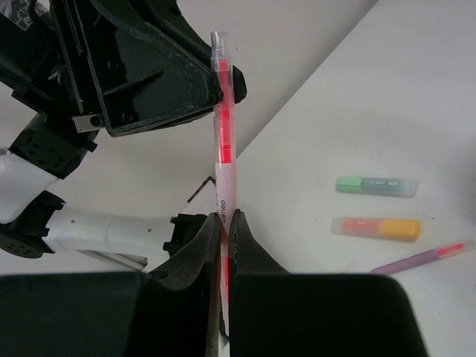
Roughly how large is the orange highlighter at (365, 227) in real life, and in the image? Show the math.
Physical size: about 12.1 cm
Endpoints: (331, 225), (419, 231)
Size in pixels = sqrt((419 - 331)^2 + (231 - 225)^2) = 88 px
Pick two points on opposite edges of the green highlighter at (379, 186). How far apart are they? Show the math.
Physical size: about 11.2 cm
Endpoints: (335, 184), (417, 188)
Size in pixels = sqrt((417 - 335)^2 + (188 - 184)^2) = 82 px
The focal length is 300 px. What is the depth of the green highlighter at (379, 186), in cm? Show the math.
Depth = focal length * physical size / size in pixels = 300 * 11.2 / 82 = 41.0 cm
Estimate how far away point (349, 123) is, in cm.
53.2
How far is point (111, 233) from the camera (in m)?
0.438
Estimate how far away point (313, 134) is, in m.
0.586
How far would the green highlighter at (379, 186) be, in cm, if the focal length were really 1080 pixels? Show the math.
Depth = focal length * physical size / size in pixels = 1080 * 11.2 / 82 = 147.5 cm
